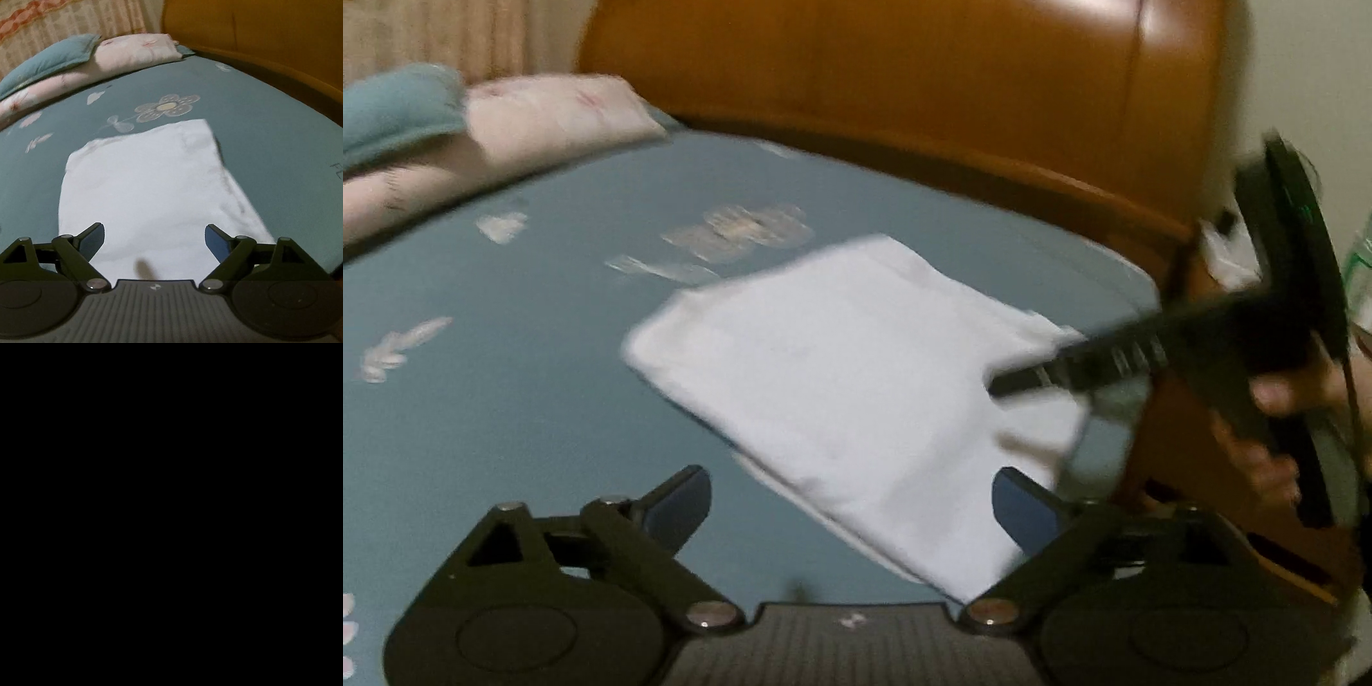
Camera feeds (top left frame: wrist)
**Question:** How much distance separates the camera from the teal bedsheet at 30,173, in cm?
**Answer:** Depth: 36.4 cm.

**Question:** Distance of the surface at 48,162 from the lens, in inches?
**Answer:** 14.9 in or so.

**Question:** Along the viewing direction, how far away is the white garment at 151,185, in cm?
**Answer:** Roughly 22.4 cm.

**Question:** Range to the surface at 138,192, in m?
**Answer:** 0.220 m from the camera.

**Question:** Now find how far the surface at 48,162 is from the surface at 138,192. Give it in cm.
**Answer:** My estimate is 28.7 cm.

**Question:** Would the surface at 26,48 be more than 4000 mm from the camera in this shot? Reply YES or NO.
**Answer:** NO

